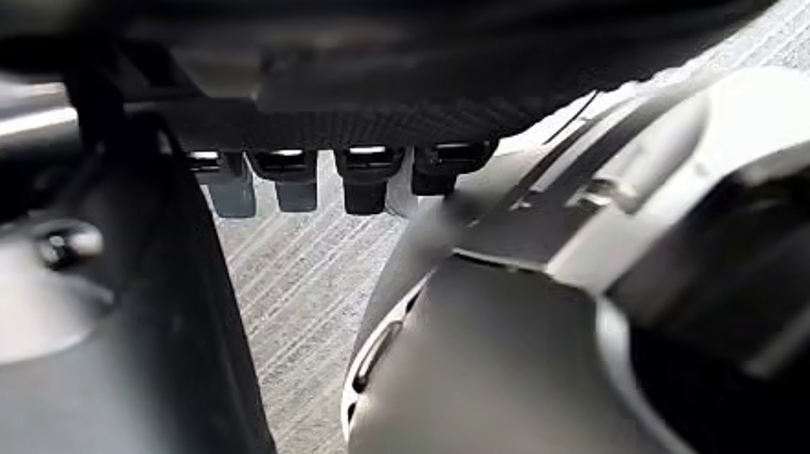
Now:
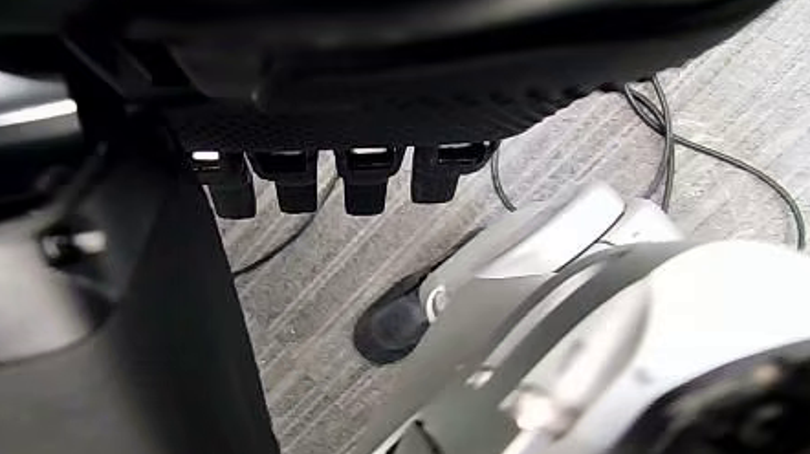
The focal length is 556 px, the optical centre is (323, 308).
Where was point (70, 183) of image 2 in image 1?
on the gripper
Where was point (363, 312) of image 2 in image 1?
hidden
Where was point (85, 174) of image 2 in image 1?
on the gripper
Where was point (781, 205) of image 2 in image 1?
hidden
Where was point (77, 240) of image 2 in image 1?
on the gripper
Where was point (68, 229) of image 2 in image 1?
on the gripper
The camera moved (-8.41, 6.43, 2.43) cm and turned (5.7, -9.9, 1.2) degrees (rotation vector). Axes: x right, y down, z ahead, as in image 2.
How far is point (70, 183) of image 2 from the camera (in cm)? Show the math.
In image 1: it moves with the camera, so can't triangulate
Depth ~ 4.8 cm
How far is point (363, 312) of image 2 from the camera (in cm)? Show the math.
In image 1: hidden, so can't triangulate
Depth ~ 63.5 cm
